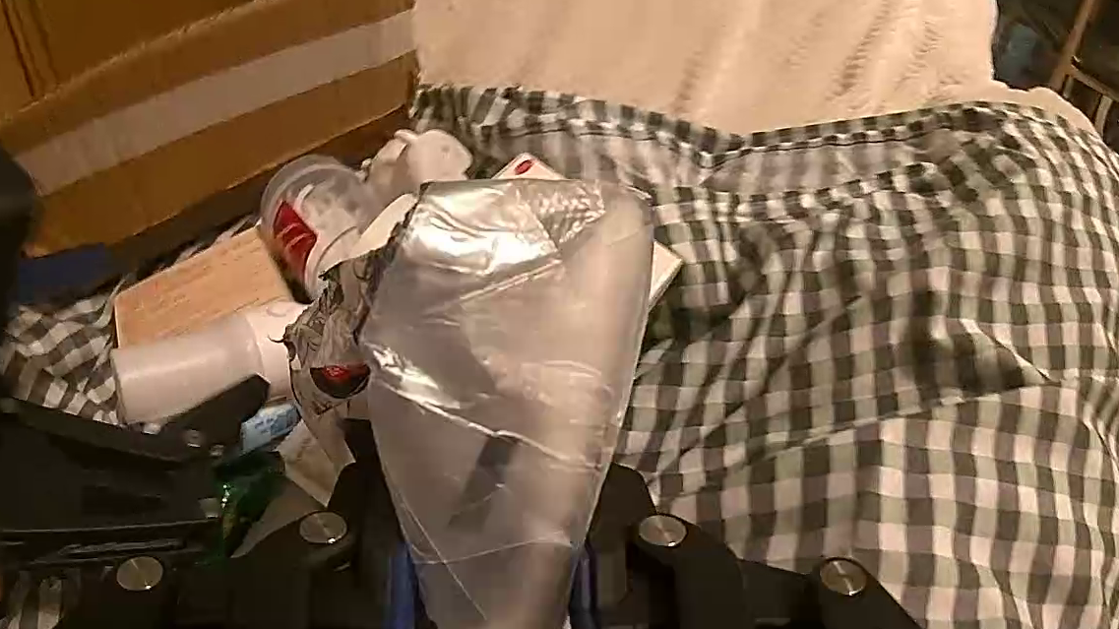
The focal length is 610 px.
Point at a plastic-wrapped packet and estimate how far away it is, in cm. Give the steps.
Location: (505, 345)
Endpoints: (367, 403), (615, 446)
Size in pixels = sqrt((615 - 367)^2 + (446 - 403)^2) = 252 px
Actual size: about 3.7 cm
Depth = focal length * actual size / size in pixels = 610 * 3.7 / 252 = 9.0 cm
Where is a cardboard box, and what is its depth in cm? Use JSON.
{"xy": [217, 60], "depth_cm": 27.5}
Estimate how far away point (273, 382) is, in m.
0.229
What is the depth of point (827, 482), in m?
0.165
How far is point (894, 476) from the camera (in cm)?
15.3
